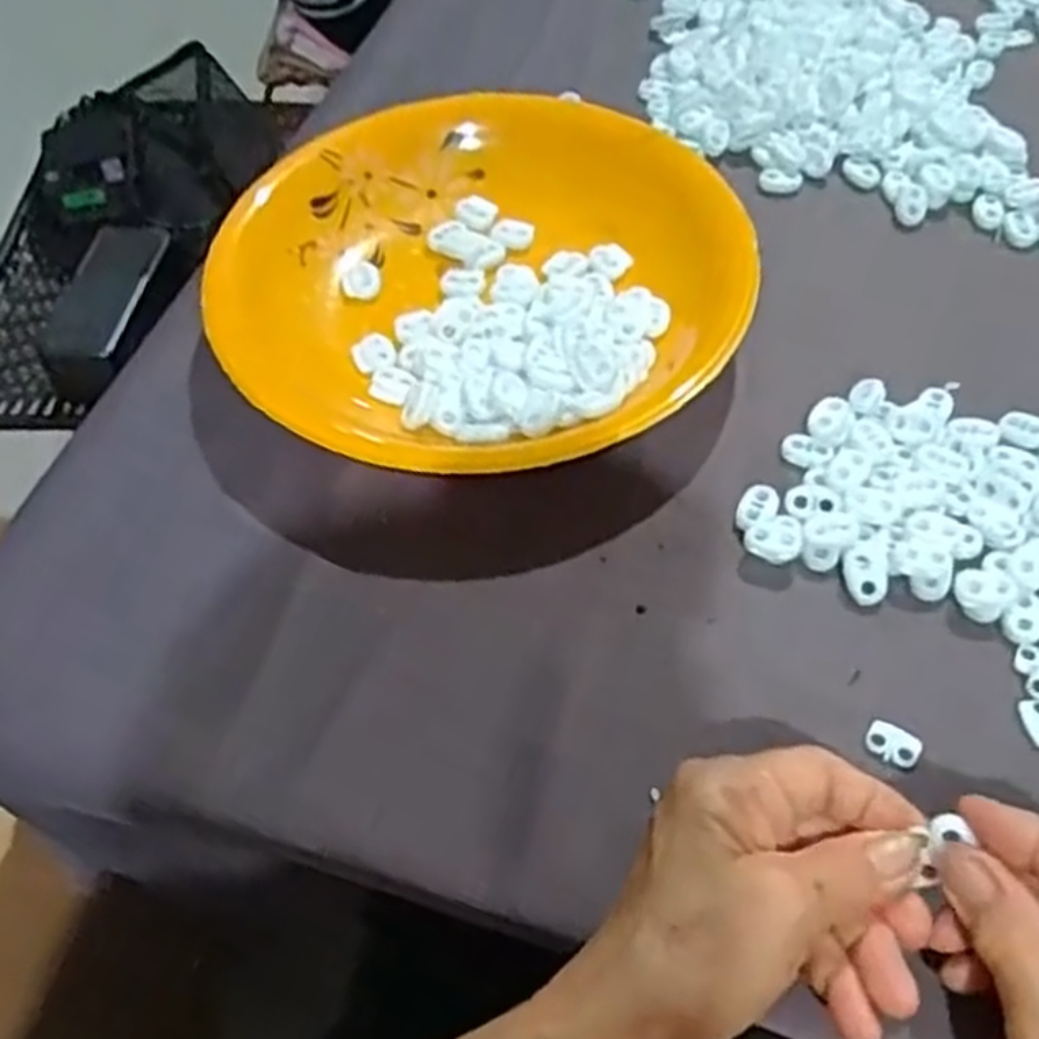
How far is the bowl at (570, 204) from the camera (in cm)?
49.5
